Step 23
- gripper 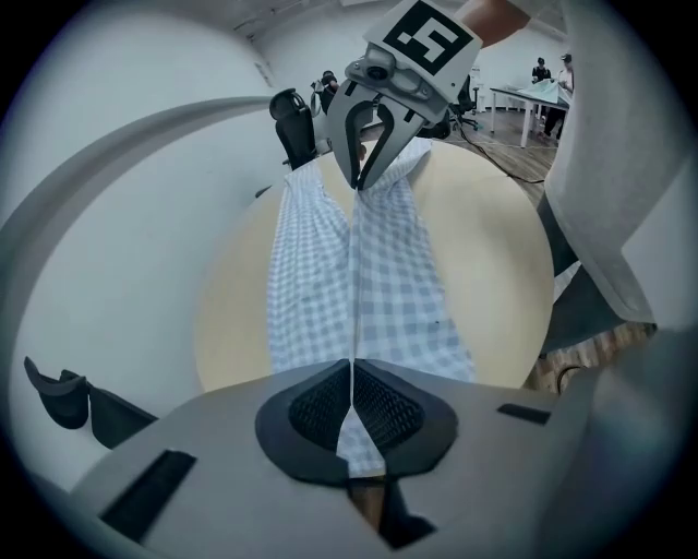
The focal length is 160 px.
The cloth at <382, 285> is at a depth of 23 cm.
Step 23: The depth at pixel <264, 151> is 151 cm.
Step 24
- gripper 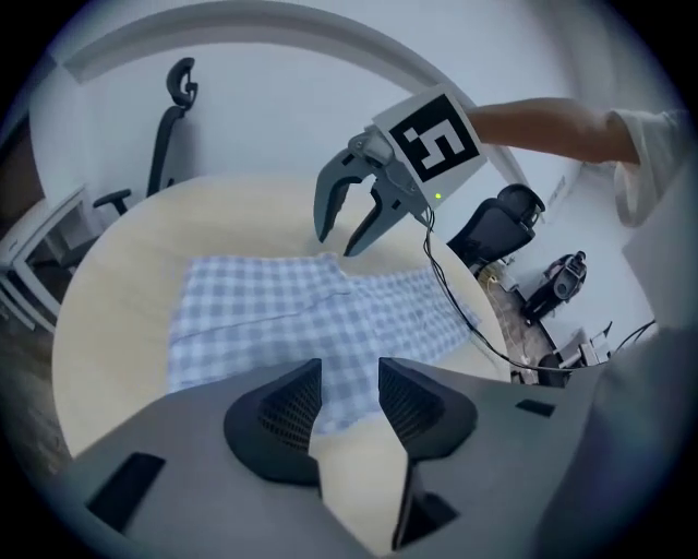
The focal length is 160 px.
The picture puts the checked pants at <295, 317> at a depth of 19 cm.
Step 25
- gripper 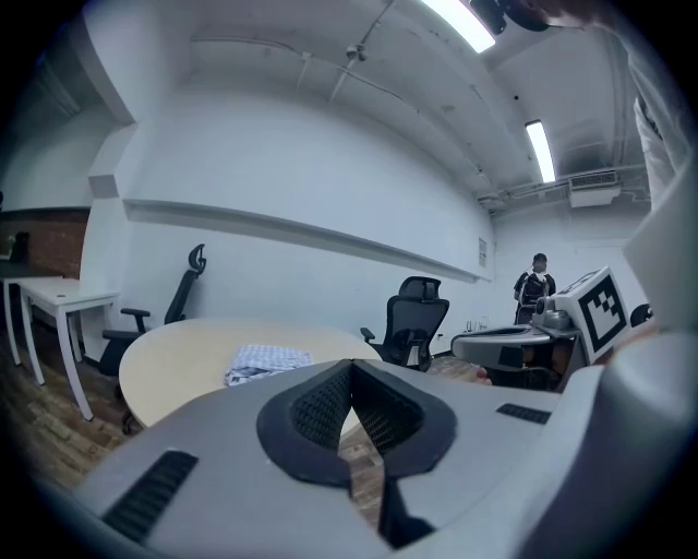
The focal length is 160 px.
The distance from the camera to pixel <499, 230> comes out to 297 cm.
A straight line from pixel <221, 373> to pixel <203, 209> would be 132 cm long.
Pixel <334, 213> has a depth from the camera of 140 cm.
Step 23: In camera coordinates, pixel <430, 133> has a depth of 130 cm.
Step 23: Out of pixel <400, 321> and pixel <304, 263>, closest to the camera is pixel <400, 321>.
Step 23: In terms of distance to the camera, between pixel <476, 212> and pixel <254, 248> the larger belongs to pixel <254, 248>.
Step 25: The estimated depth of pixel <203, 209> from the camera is 100 cm.
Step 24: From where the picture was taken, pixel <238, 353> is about 14 cm away.
